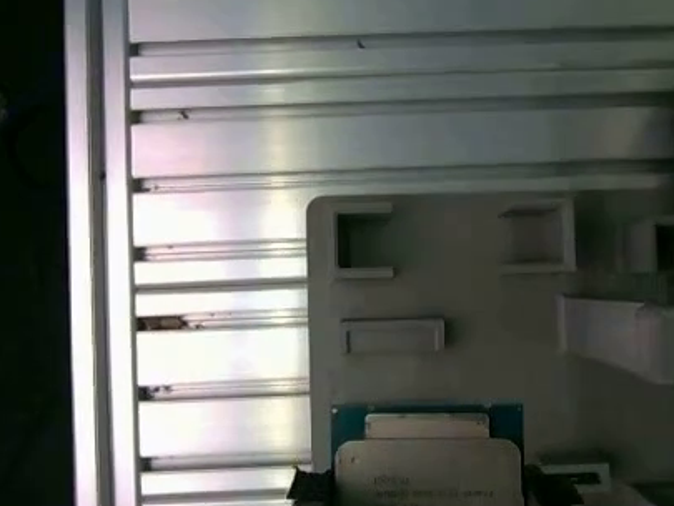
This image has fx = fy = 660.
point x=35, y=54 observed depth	48.2 in.
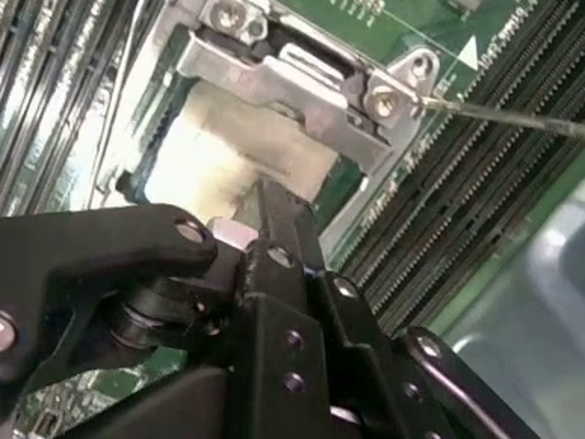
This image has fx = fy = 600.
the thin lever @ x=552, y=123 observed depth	6.8 in.
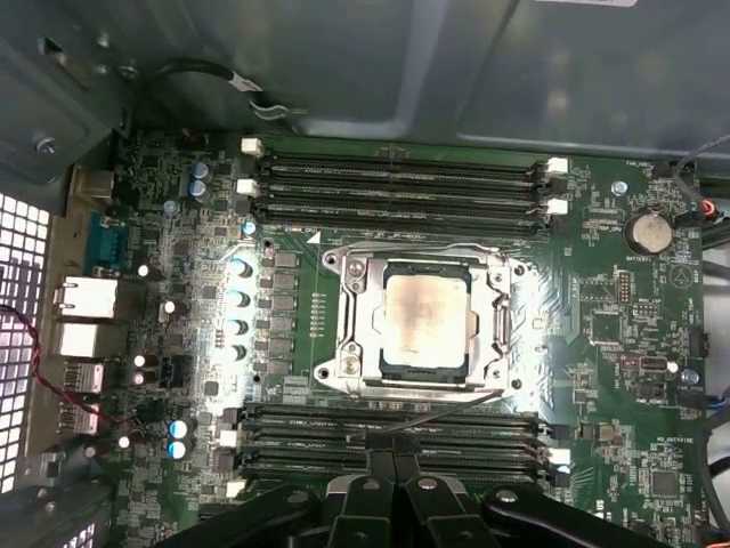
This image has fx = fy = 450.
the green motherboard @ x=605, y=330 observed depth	8.9 in.
